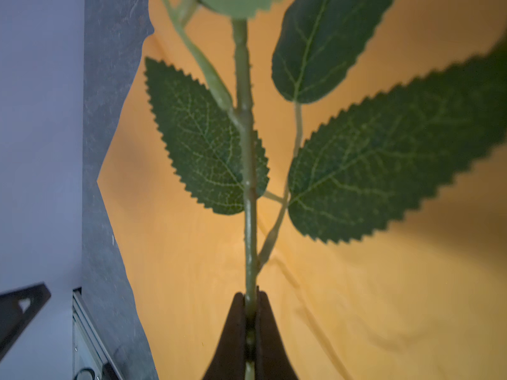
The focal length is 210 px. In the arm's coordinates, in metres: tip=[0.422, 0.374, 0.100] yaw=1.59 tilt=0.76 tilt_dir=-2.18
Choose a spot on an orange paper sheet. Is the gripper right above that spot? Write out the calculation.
Orange paper sheet: pixel (426, 302)
Where the gripper would land: (308, 254)
Error right in the picture ≈ 0.066 m
Error up in the picture ≈ -0.011 m
Picture right, in the arm's axes = (cos(yaw), sin(yaw)) = (cos(1.59), sin(1.59)) = (-0.019, 1.000)
Picture up, in the arm's axes = (-sin(yaw), cos(yaw)) = (-1.000, -0.019)
Move = error right · picture right + error up · picture up = 0.066 · (-0.019, 1.000) + (-0.011) · (-1.000, -0.019) = (0.010, 0.066) m
Goal = tip + move = (0.422, 0.374) + (0.010, 0.066) = (0.432, 0.440) m
Length of the move = √(0.010² + 0.066²) = 0.067 m
Lined up (within 0.02 m)? 0.067 ≥ 0.02, so no
